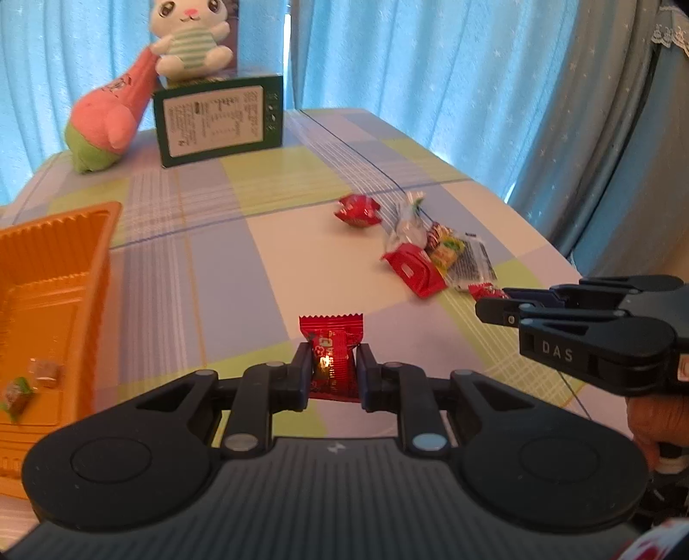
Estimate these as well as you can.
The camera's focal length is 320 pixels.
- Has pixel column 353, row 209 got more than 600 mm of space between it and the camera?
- no
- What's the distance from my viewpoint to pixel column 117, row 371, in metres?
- about 0.207 m
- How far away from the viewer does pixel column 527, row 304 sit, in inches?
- about 6.7 in
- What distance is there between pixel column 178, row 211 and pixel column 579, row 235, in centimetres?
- about 140.9 cm
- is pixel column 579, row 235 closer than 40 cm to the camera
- no
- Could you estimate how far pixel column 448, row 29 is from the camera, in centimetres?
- about 62.2 cm
